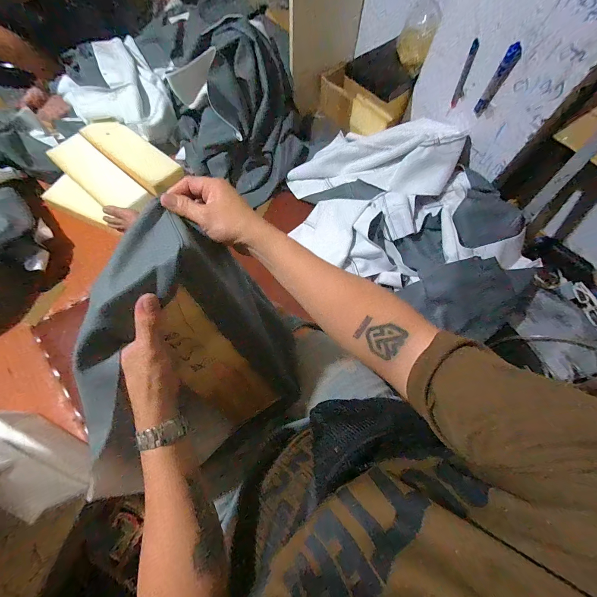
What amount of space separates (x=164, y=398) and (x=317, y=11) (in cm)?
113.3

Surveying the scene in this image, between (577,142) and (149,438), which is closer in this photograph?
(149,438)

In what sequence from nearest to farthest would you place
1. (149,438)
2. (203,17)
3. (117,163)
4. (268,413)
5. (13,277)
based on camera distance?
(149,438)
(268,413)
(13,277)
(117,163)
(203,17)

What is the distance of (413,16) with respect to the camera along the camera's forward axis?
74.4cm

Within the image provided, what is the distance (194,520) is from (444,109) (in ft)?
3.083

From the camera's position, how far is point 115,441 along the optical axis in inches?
11.88

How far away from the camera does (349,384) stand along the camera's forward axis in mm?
526

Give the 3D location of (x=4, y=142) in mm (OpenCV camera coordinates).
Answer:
(-890, -473, 868)

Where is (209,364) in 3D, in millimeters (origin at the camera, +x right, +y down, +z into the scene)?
(-125, 93, 404)

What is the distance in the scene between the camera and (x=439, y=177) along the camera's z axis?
2.361 ft

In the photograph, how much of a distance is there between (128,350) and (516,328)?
0.952 m

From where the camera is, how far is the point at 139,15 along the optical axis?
1090 mm

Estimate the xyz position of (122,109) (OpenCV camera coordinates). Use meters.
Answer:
(-0.565, -0.607, 0.920)

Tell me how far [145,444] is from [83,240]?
87.4 cm

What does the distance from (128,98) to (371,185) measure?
0.806m

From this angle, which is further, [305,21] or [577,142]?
[305,21]

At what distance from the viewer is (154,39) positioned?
970mm

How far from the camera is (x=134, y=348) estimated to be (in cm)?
30.6

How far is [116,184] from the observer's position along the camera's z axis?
0.879 metres

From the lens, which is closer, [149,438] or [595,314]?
[149,438]

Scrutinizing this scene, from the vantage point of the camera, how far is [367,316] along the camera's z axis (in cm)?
33.2

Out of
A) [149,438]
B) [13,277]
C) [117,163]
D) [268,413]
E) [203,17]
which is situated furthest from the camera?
[203,17]

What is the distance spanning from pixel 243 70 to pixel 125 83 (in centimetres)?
38.0
